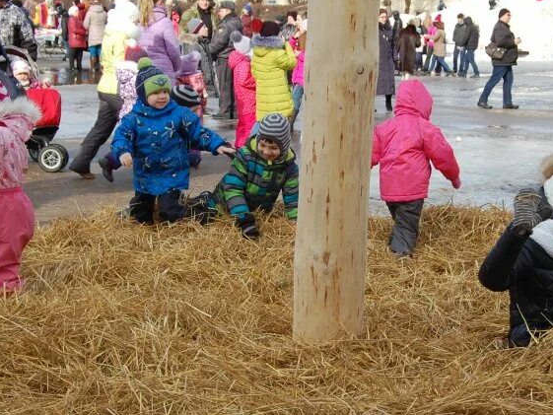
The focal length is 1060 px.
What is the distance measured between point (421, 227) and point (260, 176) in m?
1.27

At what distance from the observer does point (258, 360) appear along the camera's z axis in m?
4.98

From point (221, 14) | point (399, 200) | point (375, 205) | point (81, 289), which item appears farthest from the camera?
point (221, 14)

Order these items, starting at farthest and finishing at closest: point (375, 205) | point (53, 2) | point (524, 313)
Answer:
point (53, 2)
point (375, 205)
point (524, 313)

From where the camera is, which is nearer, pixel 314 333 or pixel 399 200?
pixel 314 333

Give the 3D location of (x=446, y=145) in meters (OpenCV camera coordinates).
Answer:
(1.24, -0.45, 7.67)

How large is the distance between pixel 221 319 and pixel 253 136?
9.28 feet

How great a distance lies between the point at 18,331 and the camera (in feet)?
17.4

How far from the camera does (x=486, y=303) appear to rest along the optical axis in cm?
601

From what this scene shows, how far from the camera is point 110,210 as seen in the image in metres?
8.41

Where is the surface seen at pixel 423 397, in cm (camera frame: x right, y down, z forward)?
(59, 77, 423)

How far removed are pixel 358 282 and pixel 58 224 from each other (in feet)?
11.1

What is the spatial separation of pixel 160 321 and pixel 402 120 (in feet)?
9.95

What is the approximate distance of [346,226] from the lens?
203 inches

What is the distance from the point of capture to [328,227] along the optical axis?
5137 mm

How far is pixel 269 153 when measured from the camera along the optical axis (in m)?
7.95

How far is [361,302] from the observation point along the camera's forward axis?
526 centimetres

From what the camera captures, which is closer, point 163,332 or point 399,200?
point 163,332

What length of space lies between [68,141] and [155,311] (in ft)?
27.2

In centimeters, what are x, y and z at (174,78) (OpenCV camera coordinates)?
(-111, -141, 1164)

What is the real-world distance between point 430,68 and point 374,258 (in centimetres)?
2823

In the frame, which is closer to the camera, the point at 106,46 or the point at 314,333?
the point at 314,333

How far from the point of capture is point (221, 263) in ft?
22.4
